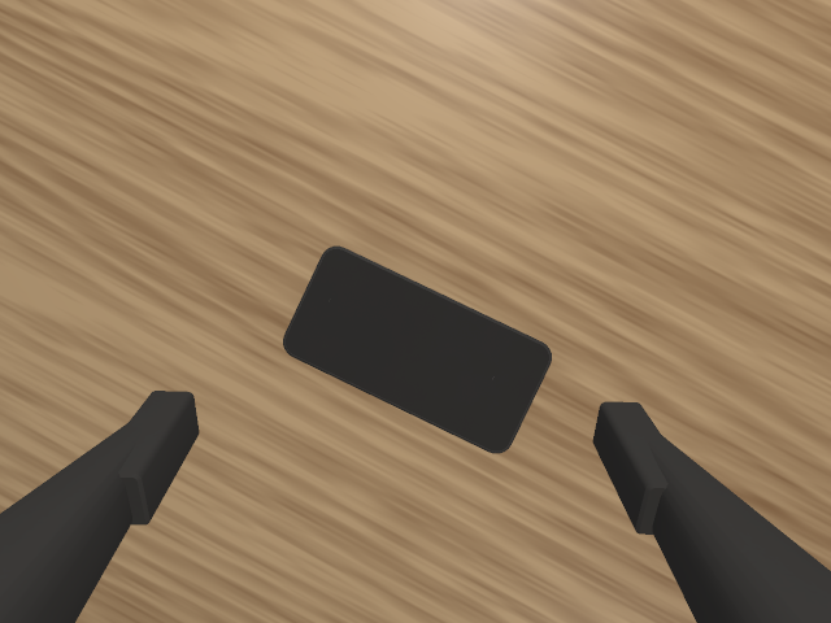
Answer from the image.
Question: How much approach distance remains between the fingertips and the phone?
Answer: Estimated 21.8 cm.

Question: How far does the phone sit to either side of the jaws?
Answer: Maybe 0.7 cm to the right.

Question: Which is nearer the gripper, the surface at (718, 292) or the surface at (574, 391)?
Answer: The surface at (574, 391) is nearer.

